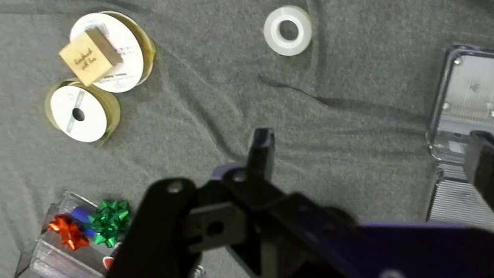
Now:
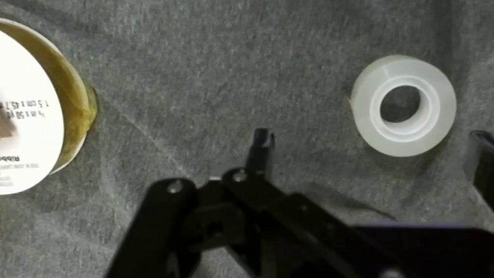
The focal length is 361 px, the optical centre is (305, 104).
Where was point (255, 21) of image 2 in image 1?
out of view
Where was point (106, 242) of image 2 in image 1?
[169, 115]
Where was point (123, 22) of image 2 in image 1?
[160, 6]
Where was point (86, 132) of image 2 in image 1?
[152, 60]
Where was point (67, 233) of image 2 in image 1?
[151, 112]
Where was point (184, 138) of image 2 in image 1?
[195, 59]
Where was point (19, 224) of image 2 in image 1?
[130, 110]
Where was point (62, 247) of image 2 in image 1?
[151, 120]
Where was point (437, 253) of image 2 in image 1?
on the gripper
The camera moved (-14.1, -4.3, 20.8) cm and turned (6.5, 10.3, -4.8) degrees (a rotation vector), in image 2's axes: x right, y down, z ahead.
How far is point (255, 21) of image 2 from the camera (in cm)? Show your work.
In image 1: out of view, so can't triangulate
Depth by eye ≈ 20.3 cm
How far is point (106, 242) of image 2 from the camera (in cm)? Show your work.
In image 1: (169, 115)
Lens distortion: small
Corrected for the turn = (169, 115) rotated by (-6.5, -10.3, 4.8) degrees = (85, 144)
Shift in y = 144 - 242 = -98 px
Pixels from centre = 144 - 104 = 40 px
Depth = (focal length * move down - pixels from centre * move ahead) / shift = (361 * (-4.3) - 40 * 20.8) / (-98) = (-1552.3 - 832) / (-98) = -2384.3 / (-98) = 24.3 cm
